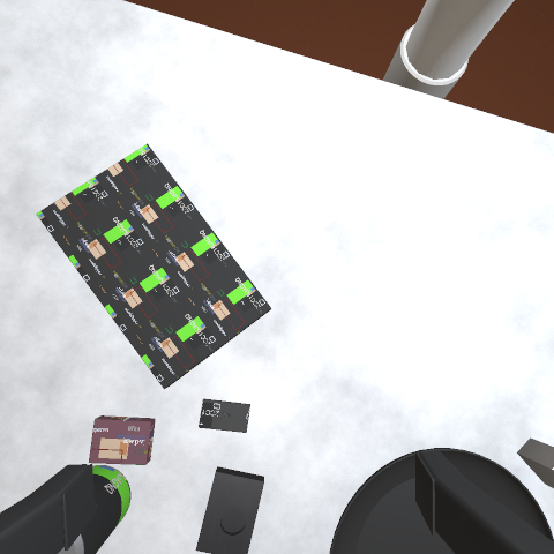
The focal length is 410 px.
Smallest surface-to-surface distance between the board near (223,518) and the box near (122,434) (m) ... 0.070 m
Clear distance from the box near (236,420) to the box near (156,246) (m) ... 0.033 m
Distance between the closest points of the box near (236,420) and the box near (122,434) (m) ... 0.047 m
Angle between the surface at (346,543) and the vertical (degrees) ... 68°
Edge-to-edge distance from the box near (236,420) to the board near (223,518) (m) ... 0.039 m
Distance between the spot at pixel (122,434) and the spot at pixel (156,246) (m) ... 0.197 m
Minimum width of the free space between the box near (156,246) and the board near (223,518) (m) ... 0.100 m
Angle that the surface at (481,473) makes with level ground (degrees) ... 24°
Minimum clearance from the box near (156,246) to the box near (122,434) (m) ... 0.036 m
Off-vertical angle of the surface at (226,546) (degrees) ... 90°
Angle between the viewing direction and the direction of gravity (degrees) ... 8°
